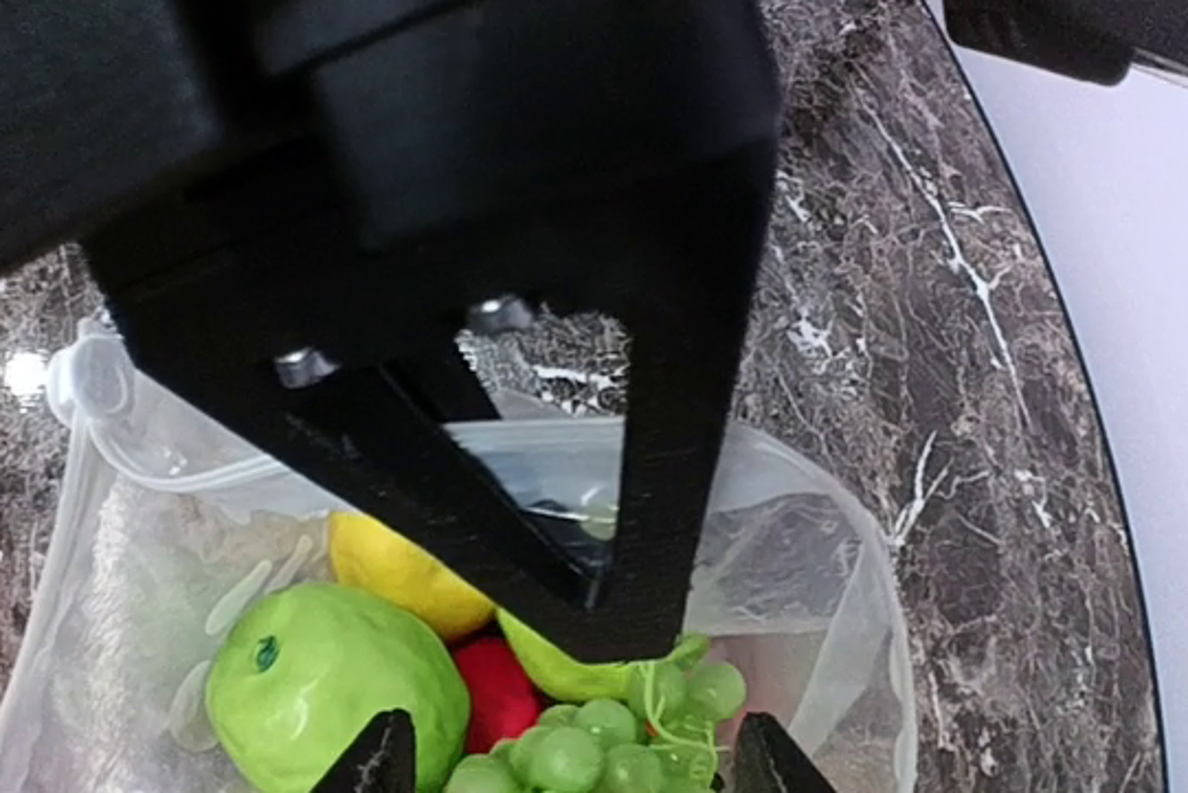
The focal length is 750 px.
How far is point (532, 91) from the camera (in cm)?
3.0
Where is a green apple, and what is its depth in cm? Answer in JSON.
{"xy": [321, 657], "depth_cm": 18.7}
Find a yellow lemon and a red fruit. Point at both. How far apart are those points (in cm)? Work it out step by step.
Yellow lemon: pixel (370, 559), depth ≈ 23.2 cm
Red fruit: pixel (501, 690), depth ≈ 23.2 cm
Offset in the image plane ≈ 6.1 cm
Depth offset = 23.2 − 23.2 = 0.0 cm
Distance = √(offset in the image plane² + depth offset²) = √(6.1² + 0.0²) = 6.1 cm
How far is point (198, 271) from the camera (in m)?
0.060
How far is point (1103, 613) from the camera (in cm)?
38.6
